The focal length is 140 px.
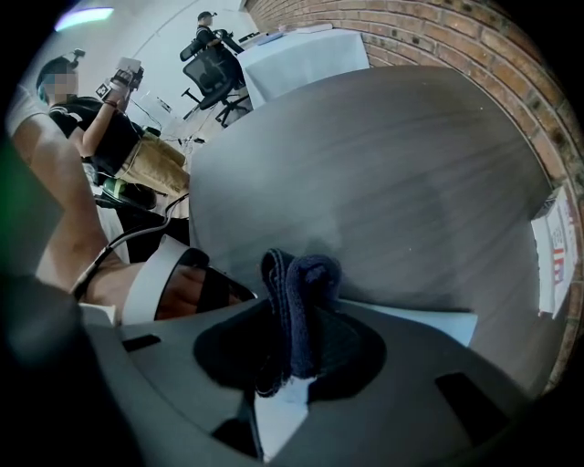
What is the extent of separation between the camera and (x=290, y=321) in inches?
3.44

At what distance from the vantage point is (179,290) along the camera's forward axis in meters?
0.08

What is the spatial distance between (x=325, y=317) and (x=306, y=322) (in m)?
0.02

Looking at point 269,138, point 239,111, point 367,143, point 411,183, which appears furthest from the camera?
point 239,111

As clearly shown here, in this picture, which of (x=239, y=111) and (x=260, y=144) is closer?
(x=260, y=144)

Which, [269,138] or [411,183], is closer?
[411,183]

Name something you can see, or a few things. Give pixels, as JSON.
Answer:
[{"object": "cloth", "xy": [310, 275]}]

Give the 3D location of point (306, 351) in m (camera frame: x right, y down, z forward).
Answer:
(0.012, 0.090, 0.082)

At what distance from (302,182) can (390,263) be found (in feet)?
0.42

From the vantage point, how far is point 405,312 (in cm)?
9.3

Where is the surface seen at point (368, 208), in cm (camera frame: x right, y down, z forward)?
(8.0, -2.3, 13.0)

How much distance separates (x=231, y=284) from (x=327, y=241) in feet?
0.34

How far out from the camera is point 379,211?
0.411ft

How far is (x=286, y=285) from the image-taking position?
0.298 ft

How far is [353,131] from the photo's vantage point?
150 millimetres

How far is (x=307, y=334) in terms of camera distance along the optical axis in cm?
8.5

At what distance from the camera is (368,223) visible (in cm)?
12.7

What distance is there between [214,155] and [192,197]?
0.318 ft
